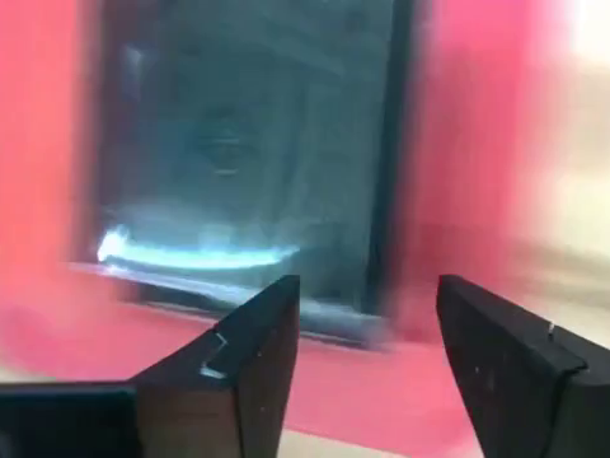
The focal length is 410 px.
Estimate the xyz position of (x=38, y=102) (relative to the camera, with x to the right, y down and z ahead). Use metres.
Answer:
(-0.144, -0.069, 0.235)

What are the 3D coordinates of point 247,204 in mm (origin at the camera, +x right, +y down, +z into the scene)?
(-26, -11, 192)

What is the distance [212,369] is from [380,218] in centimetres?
12.4

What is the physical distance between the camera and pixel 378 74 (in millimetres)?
172

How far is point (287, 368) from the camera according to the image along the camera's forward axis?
3.58 inches

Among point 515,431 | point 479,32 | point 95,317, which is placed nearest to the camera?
point 515,431

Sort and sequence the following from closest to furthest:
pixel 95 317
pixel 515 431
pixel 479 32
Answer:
1. pixel 515 431
2. pixel 479 32
3. pixel 95 317

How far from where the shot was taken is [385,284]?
6.91 inches

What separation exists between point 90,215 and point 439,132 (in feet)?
0.58

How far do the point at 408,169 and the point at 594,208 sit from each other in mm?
71

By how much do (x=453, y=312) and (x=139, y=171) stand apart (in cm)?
17.1

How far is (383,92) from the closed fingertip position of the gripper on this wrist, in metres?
0.10

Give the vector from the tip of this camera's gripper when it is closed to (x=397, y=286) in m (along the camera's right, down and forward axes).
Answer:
(0.020, 0.006, 0.067)

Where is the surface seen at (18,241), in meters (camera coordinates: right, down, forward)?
(-0.160, 0.007, 0.244)

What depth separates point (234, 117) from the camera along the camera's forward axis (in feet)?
0.63

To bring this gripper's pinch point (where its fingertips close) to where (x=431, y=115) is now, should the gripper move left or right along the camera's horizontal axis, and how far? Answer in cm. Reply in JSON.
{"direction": "right", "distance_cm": 3.3}

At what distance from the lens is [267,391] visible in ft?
0.25

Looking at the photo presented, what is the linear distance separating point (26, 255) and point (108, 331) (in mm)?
66

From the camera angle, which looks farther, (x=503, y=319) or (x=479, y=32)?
(x=479, y=32)

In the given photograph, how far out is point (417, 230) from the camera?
17.1cm

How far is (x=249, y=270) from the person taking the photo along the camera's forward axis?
0.19 metres

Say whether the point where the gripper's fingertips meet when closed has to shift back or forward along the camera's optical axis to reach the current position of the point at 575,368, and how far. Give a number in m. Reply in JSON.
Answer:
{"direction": "back", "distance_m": 0.052}

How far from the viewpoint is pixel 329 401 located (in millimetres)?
194

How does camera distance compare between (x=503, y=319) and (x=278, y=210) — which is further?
(x=278, y=210)

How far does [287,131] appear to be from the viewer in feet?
0.61

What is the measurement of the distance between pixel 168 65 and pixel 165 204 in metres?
0.07

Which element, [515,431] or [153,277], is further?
[153,277]
